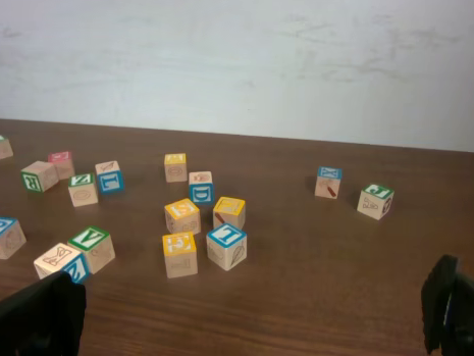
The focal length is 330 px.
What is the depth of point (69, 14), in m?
0.580
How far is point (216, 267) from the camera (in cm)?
33.8
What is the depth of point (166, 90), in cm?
62.0
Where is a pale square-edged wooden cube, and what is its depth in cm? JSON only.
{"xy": [93, 242], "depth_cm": 32.5}
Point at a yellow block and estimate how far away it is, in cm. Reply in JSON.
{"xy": [179, 244], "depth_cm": 32.3}
